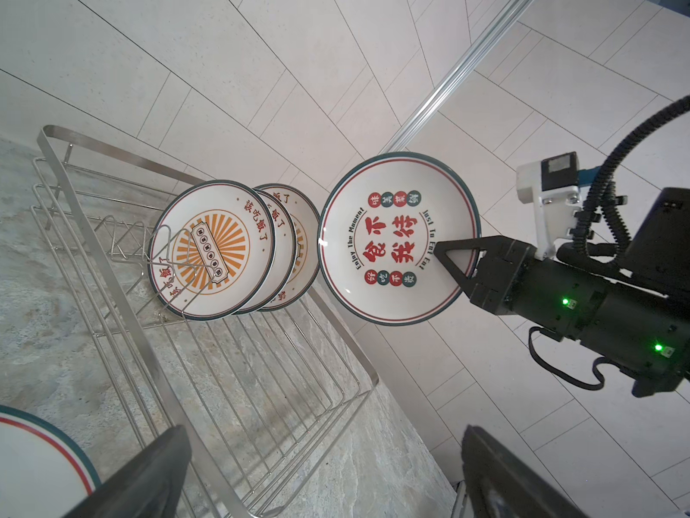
Prompt: Find the depth of pixel (x=276, y=305). Answer in cm. No need to be exact. Answer in JSON.
Response: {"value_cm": 44}

Prompt: Estimate the distance that separates pixel (x=3, y=439) and pixel (x=606, y=291). Answer in cm. No need to be exact. Answer in JSON.
Response: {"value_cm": 45}

Prompt: how far away is pixel (x=122, y=125) from pixel (x=345, y=402)
Answer in cm. No need to be exact. Answer in JSON.
Response: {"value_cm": 59}

Prompt: Roughly how much farther back than pixel (x=164, y=331) is pixel (x=122, y=125)? Answer in cm. No need to be exact. Answer in JSON.
Response: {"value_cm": 12}

Prompt: What's the z-distance of pixel (x=345, y=402) from the camera? Answer in cm. No need to be exact. Answer in JSON.
Response: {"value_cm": 53}

Prompt: Give me the direct distance from pixel (x=164, y=331) to pixel (x=255, y=390). Answer in cm. No need to be exact. Answer in JSON.
Response: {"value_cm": 14}

Prompt: Which of pixel (x=606, y=291) and pixel (x=255, y=390) is at the greater distance from the camera? Answer in JSON.
Response: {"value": "pixel (x=255, y=390)"}

